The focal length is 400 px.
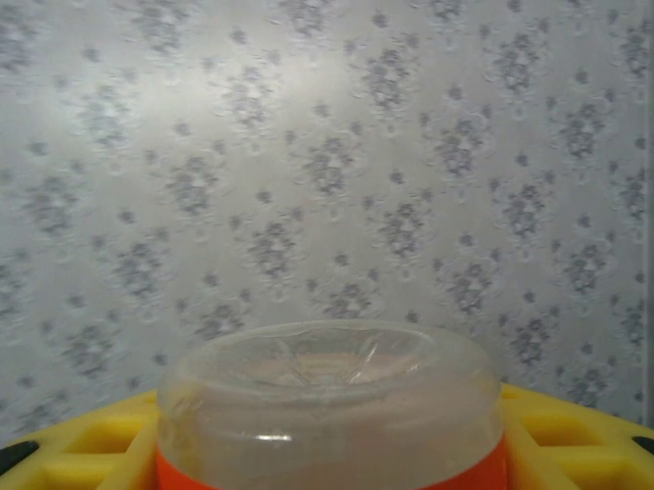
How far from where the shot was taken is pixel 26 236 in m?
0.328

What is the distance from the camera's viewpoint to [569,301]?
385 mm

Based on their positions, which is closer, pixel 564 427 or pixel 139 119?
pixel 564 427

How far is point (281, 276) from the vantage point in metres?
0.355

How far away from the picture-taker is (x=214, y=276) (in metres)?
0.349

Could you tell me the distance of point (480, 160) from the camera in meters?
0.356

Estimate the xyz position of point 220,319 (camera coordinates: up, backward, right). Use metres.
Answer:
(-0.066, -0.355, -0.096)

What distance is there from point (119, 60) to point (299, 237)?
20.3 cm

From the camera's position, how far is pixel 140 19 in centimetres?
31.3

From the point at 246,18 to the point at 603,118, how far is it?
12.88 inches

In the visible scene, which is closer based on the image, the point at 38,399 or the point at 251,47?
the point at 251,47

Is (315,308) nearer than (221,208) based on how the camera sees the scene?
No

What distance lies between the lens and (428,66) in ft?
1.115

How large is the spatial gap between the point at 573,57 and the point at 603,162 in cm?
9.9

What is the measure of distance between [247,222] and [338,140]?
0.345ft

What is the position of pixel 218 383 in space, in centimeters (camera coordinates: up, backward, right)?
(-2.8, -7.9, -2.2)

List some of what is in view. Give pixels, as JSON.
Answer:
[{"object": "orange-labelled bottle", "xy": [327, 398]}]

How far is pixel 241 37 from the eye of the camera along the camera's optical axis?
0.322 meters
